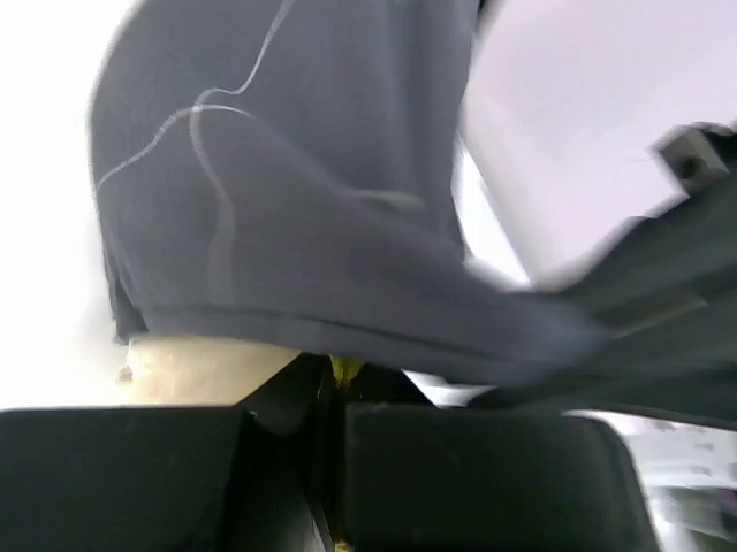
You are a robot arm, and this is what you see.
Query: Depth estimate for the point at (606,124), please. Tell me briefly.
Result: Looks like 25.3 in.
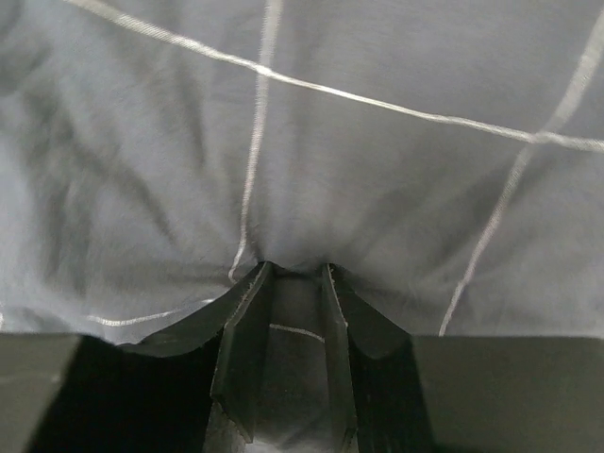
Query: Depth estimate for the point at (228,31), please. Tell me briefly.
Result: Looks like 5.0 in.
